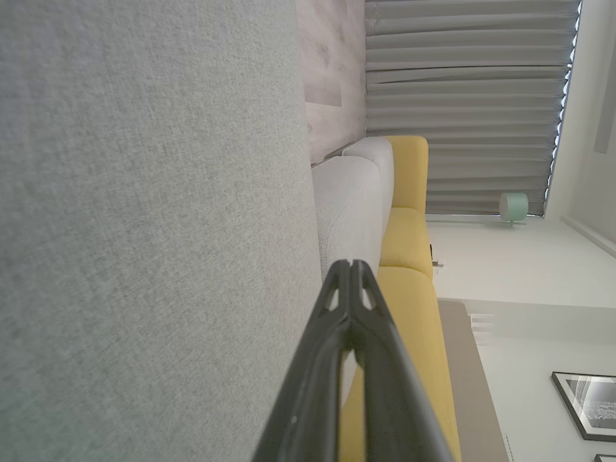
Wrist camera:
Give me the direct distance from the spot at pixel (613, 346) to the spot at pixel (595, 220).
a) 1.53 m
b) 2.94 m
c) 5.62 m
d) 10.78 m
a

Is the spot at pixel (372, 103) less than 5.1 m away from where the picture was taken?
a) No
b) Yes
b

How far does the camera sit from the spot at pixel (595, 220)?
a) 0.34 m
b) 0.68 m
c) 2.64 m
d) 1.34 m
c

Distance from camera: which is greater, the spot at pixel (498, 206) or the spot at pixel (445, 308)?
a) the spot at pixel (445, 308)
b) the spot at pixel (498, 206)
b

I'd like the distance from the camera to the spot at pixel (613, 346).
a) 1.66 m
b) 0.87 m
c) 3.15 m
a

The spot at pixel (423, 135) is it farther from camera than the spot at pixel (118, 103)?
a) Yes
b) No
a

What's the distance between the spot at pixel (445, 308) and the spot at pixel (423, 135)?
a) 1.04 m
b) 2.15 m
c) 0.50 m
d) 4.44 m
b

